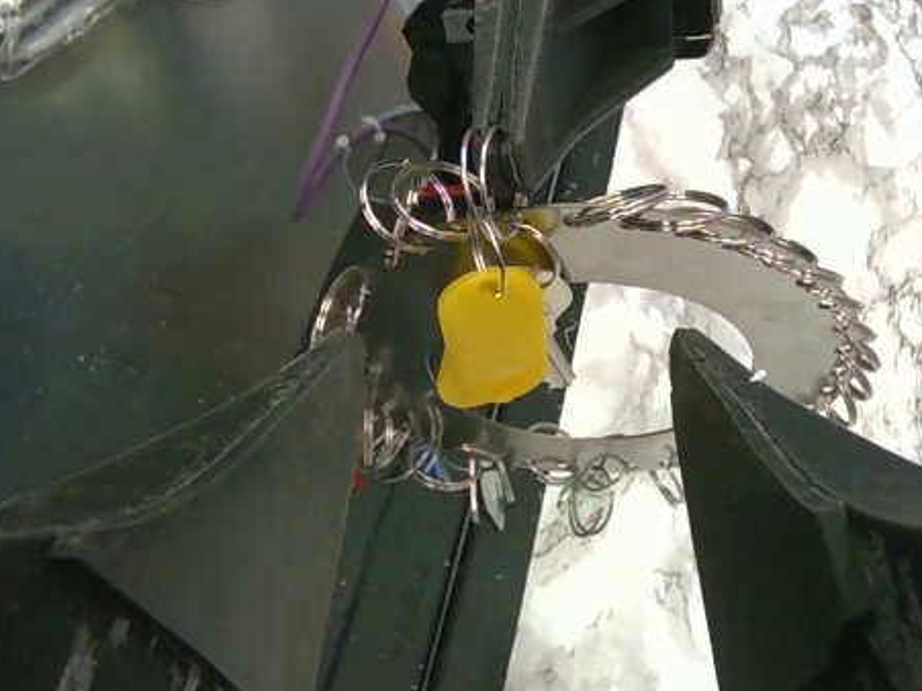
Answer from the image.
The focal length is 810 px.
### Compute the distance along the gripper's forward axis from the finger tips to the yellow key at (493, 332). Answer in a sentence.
Along the tool axis, the yellow key at (493, 332) sits beyond the tool tip by 1.6 cm.

